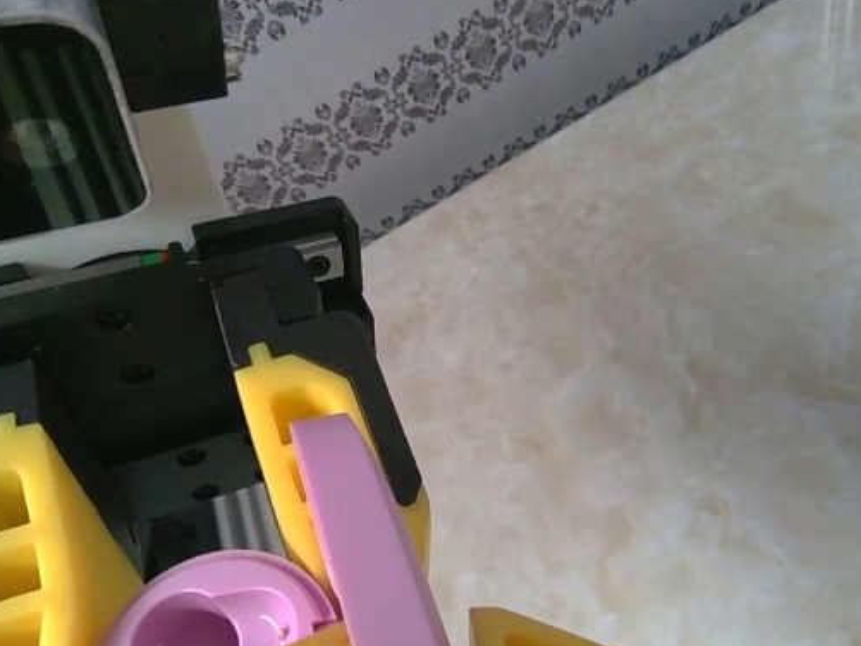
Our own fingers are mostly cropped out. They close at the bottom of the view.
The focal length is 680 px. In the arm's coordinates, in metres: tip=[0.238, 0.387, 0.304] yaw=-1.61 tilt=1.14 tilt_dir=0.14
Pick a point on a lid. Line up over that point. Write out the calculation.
Lid: at (384, 619)
Going straight down, the gripper lands at: (448, 640)
Gap right in the image ≈ 0.004 m
Gap up in the image ≈ -0.007 m (measured parallel to the ground, though from here the point appears above the landing spot)
Image right, in the arm's axes = (cos(yaw), sin(yaw)) = (cos(-1.61), sin(-1.61)) = (-0.039, -0.999)
Image up, in the arm's axes = (-sin(yaw), cos(yaw)) = (0.999, -0.039)
Move = gap right × image right + gap up × image up = 0.004 × (-0.039, -0.999) + (-0.007) × (0.999, -0.039) = (-0.007, -0.004) m
Goal = tip + move = (0.238, 0.387) + (-0.007, -0.004) = (0.231, 0.383) m
Distance to move = √((-0.007)² + (-0.004)²) = 0.008 m
Lined up already (within 0.02 m)? 0.008 < 0.02, so yes
